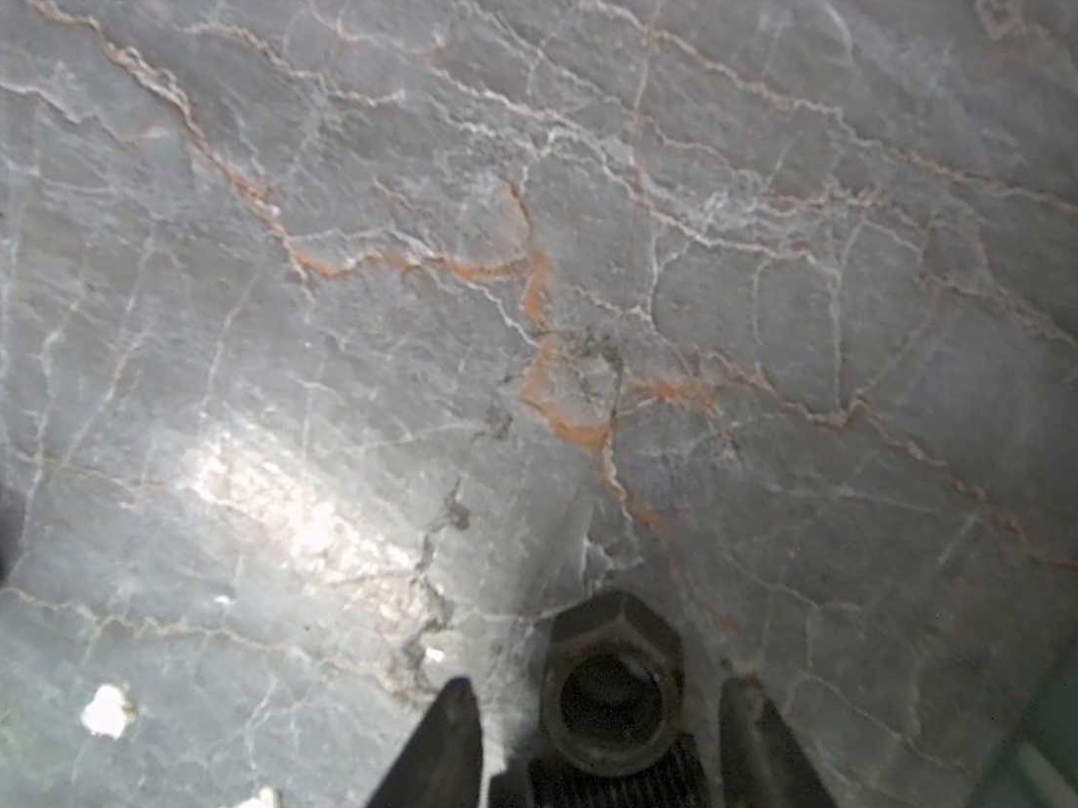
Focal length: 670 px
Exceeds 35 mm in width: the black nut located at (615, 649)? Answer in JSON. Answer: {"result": false}
